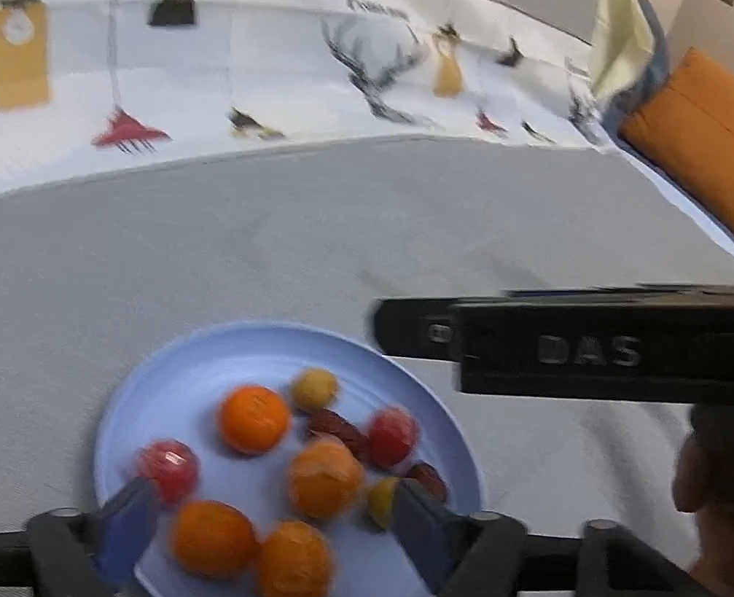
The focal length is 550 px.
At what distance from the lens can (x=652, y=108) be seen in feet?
4.186

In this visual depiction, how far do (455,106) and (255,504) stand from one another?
74.8 cm

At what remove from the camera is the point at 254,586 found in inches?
8.42

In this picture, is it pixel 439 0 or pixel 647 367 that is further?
pixel 439 0

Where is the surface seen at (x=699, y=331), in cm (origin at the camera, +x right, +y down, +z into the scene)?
(6.9, 0.5, 9.6)

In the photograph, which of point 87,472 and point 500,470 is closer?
point 87,472

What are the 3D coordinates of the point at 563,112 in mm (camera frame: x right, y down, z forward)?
(429, -399, 1064)

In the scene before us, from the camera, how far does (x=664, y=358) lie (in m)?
0.102

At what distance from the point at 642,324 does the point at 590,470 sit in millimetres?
286

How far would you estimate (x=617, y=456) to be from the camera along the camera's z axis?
1.203 feet

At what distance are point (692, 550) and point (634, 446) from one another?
0.097 metres

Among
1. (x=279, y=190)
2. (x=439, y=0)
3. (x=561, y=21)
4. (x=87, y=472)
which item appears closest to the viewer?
(x=87, y=472)

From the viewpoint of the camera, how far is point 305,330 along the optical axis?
32.7cm

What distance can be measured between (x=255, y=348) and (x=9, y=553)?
0.245 metres

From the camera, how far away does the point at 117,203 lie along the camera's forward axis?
40.4 centimetres

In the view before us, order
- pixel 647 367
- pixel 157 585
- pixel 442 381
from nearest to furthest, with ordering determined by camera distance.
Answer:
pixel 647 367
pixel 157 585
pixel 442 381

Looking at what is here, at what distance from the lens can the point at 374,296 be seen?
41.4 centimetres

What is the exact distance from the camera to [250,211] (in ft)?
1.473

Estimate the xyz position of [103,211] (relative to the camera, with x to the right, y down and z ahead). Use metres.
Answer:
(-0.205, -0.073, 0.389)

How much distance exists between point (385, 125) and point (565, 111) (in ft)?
1.886

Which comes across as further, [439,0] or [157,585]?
[439,0]

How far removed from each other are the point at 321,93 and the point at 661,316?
2.092 ft

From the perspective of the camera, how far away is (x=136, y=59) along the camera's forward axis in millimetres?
496
